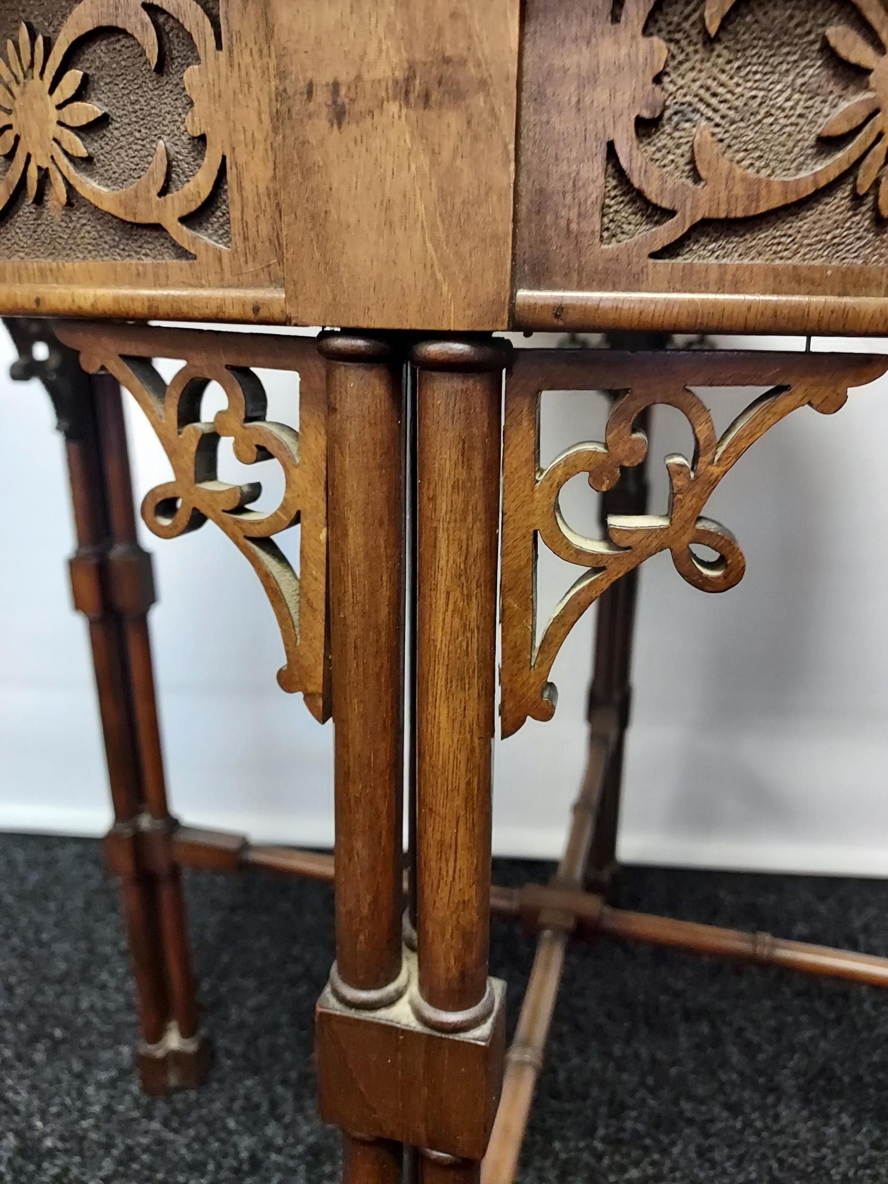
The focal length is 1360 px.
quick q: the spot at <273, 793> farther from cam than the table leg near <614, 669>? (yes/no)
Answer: yes
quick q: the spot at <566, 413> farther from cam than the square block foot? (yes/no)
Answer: yes
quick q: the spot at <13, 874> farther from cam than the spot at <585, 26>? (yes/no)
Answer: yes
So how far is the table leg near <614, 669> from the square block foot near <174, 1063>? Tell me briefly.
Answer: The table leg near <614, 669> and the square block foot near <174, 1063> are 0.394 m apart.
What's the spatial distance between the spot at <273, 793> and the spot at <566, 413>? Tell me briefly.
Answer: The straight-line distance between the spot at <273, 793> and the spot at <566, 413> is 0.417 m.
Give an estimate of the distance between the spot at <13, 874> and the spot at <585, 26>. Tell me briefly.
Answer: Taking depth into account, the spot at <13, 874> and the spot at <585, 26> are 0.845 m apart.
